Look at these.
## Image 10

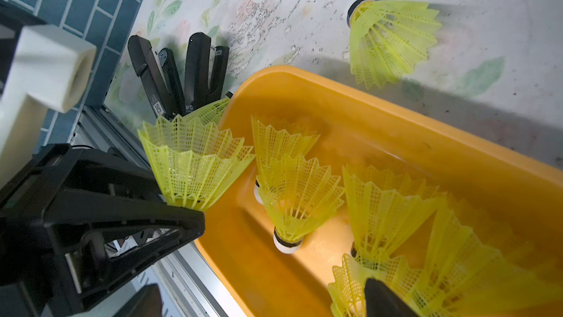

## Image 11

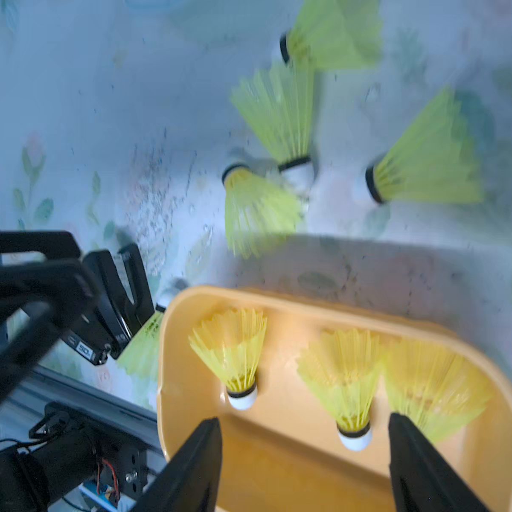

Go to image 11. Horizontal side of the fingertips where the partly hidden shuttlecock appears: right
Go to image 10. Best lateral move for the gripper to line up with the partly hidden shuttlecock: right.
